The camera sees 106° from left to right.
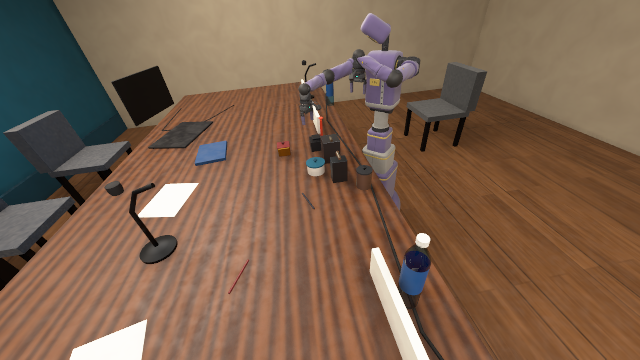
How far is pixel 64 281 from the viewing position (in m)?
0.92

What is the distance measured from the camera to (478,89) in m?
2.59

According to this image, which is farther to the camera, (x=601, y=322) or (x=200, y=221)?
(x=601, y=322)

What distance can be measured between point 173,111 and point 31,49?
2.14 meters

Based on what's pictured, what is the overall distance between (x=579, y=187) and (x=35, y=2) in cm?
640.4

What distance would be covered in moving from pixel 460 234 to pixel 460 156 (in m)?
1.25

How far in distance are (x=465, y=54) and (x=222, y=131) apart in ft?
15.59

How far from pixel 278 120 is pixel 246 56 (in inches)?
100.36

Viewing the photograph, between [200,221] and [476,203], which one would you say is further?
[476,203]

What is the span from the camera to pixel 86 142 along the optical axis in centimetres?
336.6

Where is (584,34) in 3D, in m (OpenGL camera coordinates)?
(3.153, 1.734, -2.883)

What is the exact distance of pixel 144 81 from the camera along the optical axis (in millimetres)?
1742

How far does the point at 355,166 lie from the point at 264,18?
3.45 m

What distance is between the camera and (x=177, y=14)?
11.437 feet

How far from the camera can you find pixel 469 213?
2099 mm

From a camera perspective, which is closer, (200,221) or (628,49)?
(200,221)

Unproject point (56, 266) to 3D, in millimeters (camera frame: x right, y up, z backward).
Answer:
(-1072, -352, -984)

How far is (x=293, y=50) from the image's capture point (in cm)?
399.8

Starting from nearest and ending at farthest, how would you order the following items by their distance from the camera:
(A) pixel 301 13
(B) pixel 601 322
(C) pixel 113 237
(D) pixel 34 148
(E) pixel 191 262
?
(E) pixel 191 262 → (C) pixel 113 237 → (B) pixel 601 322 → (D) pixel 34 148 → (A) pixel 301 13

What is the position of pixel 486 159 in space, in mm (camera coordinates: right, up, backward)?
(1883, 232, -2736)

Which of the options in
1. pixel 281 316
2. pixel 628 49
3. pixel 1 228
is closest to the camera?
pixel 281 316

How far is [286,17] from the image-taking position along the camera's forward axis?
3.72 meters

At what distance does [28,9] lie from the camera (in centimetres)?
289.1
